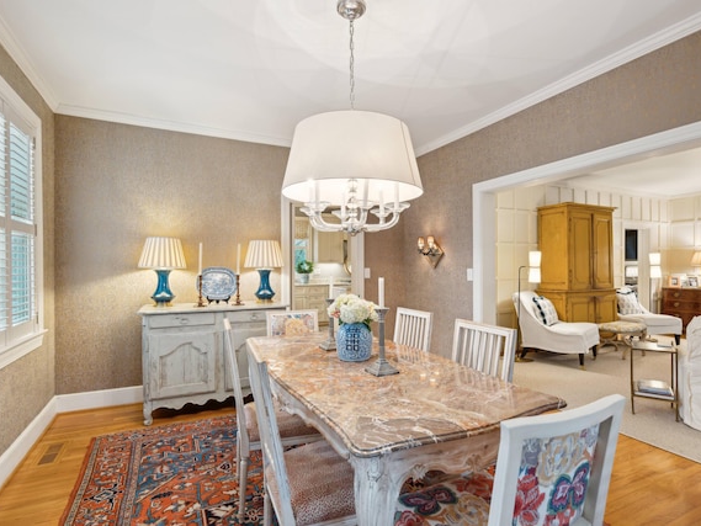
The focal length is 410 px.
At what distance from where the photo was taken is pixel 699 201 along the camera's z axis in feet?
23.8

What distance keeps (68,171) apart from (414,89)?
3.01 metres

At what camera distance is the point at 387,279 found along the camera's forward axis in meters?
4.96

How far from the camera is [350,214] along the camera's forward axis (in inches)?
88.8

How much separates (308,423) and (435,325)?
123 inches

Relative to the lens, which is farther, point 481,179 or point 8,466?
point 481,179

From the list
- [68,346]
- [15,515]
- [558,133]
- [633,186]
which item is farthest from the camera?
[633,186]

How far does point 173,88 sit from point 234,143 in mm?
1043

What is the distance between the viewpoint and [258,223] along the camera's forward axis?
426cm

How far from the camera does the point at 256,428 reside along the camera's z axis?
2.02 m

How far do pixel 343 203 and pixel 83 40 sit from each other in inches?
74.9

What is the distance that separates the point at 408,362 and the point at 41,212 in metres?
3.00

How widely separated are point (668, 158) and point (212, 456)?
6018mm

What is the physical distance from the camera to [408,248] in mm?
4992

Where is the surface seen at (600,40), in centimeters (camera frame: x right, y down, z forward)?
(153, -137, 245)

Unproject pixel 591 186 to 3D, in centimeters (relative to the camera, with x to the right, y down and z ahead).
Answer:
(386, -122, 640)

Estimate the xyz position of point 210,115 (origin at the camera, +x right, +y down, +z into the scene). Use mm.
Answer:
(-1265, -1336, 3699)

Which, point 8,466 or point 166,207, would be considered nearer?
point 8,466

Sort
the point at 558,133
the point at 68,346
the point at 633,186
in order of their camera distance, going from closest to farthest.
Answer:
the point at 558,133, the point at 68,346, the point at 633,186

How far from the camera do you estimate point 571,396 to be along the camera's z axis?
381 cm

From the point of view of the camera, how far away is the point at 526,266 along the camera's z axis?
18.9 ft

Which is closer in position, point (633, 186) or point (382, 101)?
point (382, 101)

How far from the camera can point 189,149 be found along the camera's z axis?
398 cm
